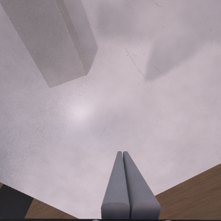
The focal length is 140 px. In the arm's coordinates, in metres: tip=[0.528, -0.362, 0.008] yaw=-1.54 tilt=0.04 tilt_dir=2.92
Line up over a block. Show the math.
Block: at (48, 37)
Spot straight below the gripper: (118, 112)
Gap right in the image: about -0.065 m
Gap up in the image: about 0.093 m
Image right, in the arm's axes = (cos(yaw), sin(yaw)) = (cos(-1.54), sin(-1.54)) = (0.031, -1.000)
Image up, in the arm's axes = (-sin(yaw), cos(yaw)) = (1.000, 0.031)
Move = gap right * image right + gap up * image up = -0.065 * (0.031, -1.000) + 0.093 * (1.000, 0.031) = (0.091, 0.068) m
Goal = tip + move = (0.528, -0.362) + (0.091, 0.068) = (0.619, -0.294) m
Distance to move = sqrt(0.091^2 + 0.068^2) = 0.114 m
Lined up before the move (within 0.02 m)? 0.114 >= 0.02, so no
